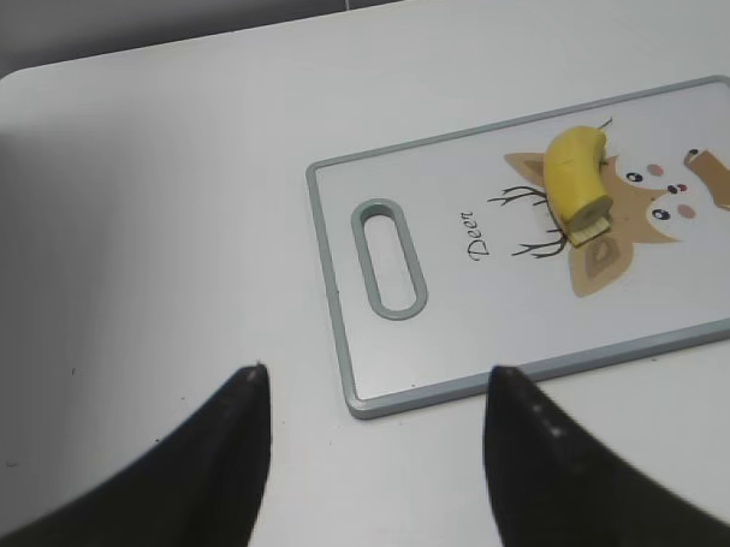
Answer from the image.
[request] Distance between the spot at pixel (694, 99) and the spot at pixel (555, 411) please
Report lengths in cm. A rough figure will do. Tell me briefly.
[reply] The straight-line distance between the spot at pixel (694, 99) and the spot at pixel (555, 411) is 47cm.
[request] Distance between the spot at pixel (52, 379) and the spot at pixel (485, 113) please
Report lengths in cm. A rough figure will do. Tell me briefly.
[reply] The straight-line distance between the spot at pixel (52, 379) and the spot at pixel (485, 113) is 38cm.
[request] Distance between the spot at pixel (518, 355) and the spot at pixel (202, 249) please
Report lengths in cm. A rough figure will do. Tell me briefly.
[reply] The straight-line distance between the spot at pixel (518, 355) and the spot at pixel (202, 249) is 24cm.
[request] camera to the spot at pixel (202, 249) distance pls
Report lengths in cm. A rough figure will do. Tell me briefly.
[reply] From where the picture was taken, the spot at pixel (202, 249) is about 44cm away.
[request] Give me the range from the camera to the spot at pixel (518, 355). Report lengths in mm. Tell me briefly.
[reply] The distance between the lens and the spot at pixel (518, 355) is 358mm.
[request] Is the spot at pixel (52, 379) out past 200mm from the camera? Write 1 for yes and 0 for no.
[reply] 1
